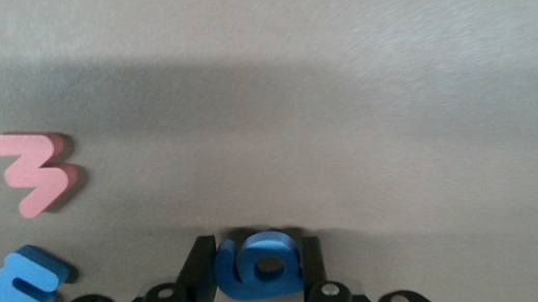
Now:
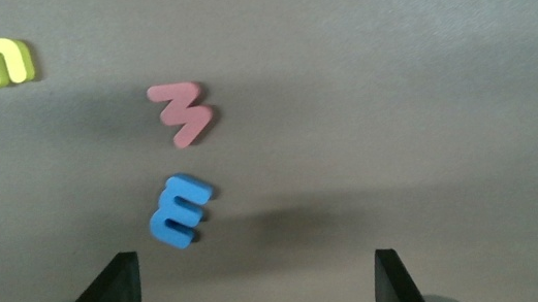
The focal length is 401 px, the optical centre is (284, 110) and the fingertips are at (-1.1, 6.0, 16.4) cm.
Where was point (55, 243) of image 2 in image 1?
out of view
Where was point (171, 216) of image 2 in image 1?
out of view
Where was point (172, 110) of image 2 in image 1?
[20, 169]
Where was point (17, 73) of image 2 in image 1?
out of view
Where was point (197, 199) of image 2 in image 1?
[43, 284]
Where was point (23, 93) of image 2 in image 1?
out of view
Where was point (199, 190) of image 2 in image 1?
[47, 273]
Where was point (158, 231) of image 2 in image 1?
out of view
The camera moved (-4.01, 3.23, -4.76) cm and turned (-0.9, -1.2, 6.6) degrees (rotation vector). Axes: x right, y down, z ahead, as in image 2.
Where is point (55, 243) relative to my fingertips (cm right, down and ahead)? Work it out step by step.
Same point in image 1: out of view, so can't triangulate
Estimated depth ≈ 22.5 cm
Right of the camera ≈ -13.0 cm
Down from the camera ≈ 7.6 cm
From the fingertips = (right, down, depth) − fingertips = (-13.0, 7.6, 22.5) − (-1.1, 6.0, 16.4) = (-11.9, 1.6, 6.1) cm
Between the fingers? no
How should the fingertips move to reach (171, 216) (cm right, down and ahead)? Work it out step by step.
Same point in image 1: out of view, so can't triangulate
Estimated depth ≈ 21.4 cm
Right of the camera = (x − centre x) × depth / focal length = (171 − 284) × 21.4 / 401 = -6.0 cm
Down from the camera = (y − centre y) × depth / focal length = (216 − 110) × 21.4 / 401 = 5.7 cm
From the fingertips = (right, down, depth) − fingertips = (-6.0, 5.7, 21.4) − (-1.1, 6.0, 16.4) = (-4.9, -0.3, 5.0) cm
Between the fingers? no
